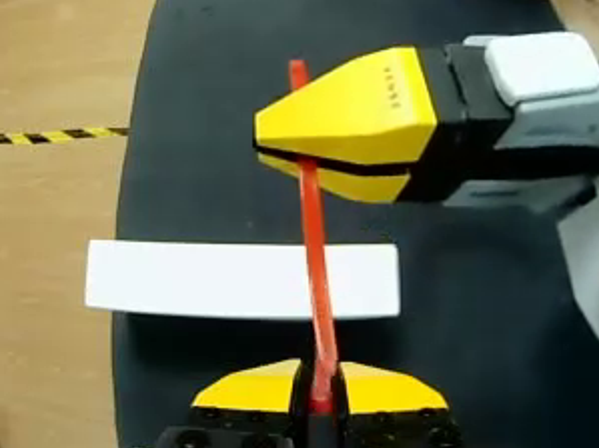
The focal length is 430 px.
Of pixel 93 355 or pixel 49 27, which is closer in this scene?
pixel 93 355

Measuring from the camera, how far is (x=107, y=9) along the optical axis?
149.0 centimetres

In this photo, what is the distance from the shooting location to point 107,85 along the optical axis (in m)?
1.392

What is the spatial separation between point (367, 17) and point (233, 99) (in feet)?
0.778

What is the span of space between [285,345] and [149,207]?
22.3 cm

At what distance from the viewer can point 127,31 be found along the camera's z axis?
1457 mm

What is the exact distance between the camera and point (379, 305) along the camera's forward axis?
351 mm

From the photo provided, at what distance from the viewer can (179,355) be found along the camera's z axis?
440mm

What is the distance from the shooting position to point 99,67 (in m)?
1.414

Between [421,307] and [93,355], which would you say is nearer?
[421,307]

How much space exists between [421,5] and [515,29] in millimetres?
164

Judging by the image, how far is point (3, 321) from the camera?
1171 millimetres

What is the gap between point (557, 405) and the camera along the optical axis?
42.5 centimetres

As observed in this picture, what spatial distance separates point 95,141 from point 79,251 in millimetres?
385

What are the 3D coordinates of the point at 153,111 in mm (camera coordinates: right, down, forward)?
(-191, -143, 514)

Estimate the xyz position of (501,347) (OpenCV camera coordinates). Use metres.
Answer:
(0.234, 0.150, 0.446)

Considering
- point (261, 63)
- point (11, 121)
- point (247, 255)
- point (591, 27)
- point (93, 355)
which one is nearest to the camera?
point (247, 255)
